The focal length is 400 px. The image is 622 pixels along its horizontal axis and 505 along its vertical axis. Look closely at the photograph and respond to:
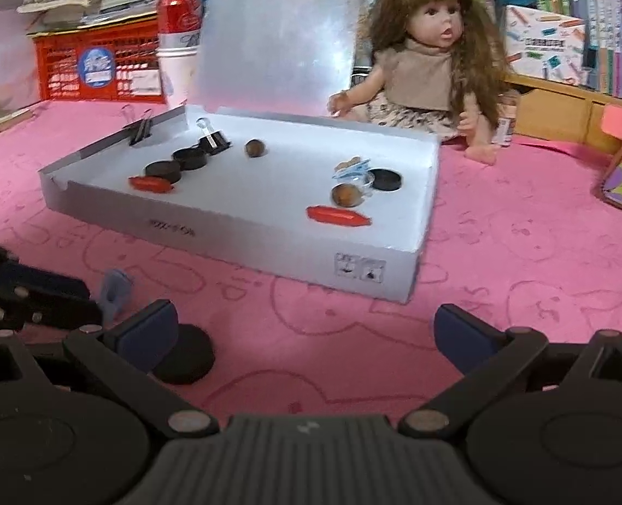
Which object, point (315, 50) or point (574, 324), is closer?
point (574, 324)

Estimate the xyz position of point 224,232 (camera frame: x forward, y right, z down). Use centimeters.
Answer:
(23.8, -5.1, -1.2)

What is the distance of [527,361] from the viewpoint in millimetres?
74

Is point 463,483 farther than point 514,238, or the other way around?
point 514,238

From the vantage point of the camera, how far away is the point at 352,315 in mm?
221

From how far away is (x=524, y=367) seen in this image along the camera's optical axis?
0.072m

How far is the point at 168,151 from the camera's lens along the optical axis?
0.404 m

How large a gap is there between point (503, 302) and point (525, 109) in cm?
38.3

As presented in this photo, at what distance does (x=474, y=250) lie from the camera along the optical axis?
0.276 m

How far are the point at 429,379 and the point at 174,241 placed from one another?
177 mm

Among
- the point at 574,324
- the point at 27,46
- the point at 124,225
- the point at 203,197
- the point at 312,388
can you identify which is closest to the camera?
the point at 312,388

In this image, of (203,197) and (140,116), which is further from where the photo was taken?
(140,116)

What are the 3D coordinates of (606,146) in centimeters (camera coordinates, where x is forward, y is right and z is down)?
(45.2, 42.1, -13.7)

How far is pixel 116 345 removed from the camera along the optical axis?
0.093m

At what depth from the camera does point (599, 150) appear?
0.458 m

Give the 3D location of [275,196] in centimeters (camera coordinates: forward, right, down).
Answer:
(32.9, -2.9, -4.5)

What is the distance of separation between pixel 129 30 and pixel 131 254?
0.512 m

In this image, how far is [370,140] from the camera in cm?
40.8

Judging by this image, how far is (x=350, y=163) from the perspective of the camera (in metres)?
0.361

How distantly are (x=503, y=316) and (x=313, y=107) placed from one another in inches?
14.96

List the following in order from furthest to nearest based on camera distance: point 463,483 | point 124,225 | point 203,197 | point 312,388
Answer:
point 203,197 > point 124,225 > point 312,388 > point 463,483

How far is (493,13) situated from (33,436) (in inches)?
24.59

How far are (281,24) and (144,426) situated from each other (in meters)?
0.553
